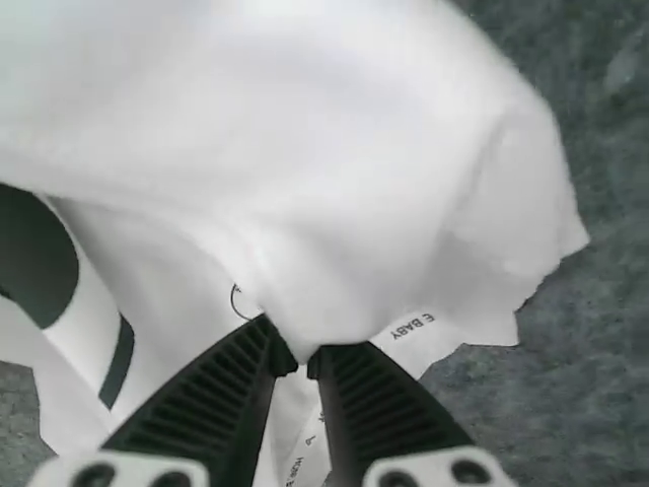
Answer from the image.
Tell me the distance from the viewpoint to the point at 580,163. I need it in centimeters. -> 11.5 centimeters
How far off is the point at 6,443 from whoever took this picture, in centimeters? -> 20.8 centimeters
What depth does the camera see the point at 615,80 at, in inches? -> 4.1 inches
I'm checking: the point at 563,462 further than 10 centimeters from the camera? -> yep
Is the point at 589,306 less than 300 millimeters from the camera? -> yep
